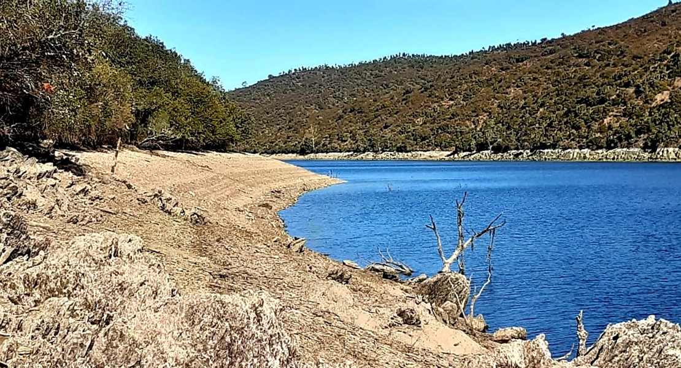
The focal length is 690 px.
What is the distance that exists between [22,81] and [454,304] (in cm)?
1021

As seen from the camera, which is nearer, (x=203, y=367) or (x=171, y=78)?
(x=203, y=367)

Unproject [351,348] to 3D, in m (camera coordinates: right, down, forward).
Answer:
(0.12, 1.67, 7.00)

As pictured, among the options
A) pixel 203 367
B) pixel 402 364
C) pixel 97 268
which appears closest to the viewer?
pixel 203 367

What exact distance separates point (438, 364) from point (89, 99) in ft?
72.4

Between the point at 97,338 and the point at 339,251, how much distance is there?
53.8 ft

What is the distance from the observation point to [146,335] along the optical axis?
361 centimetres

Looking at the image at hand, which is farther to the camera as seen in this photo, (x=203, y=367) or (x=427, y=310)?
(x=427, y=310)

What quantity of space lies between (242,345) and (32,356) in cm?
118

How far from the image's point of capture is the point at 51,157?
670 inches

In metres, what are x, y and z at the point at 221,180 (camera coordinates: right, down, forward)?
(-5.78, -0.19, 33.34)

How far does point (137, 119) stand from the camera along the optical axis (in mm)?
39094

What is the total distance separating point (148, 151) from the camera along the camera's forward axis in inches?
1460

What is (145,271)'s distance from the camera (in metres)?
4.71

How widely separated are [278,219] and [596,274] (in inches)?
510

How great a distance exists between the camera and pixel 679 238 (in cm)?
2331

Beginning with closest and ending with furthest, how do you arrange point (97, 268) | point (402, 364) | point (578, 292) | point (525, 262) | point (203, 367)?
point (203, 367), point (97, 268), point (402, 364), point (578, 292), point (525, 262)

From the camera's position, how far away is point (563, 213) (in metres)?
31.9

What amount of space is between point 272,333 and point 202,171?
101ft

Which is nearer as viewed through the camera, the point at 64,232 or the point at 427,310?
the point at 64,232

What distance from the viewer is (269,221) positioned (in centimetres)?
2459

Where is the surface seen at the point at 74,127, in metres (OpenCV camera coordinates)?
(-8.73, -1.84, 22.59)

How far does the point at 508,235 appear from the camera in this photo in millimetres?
23859
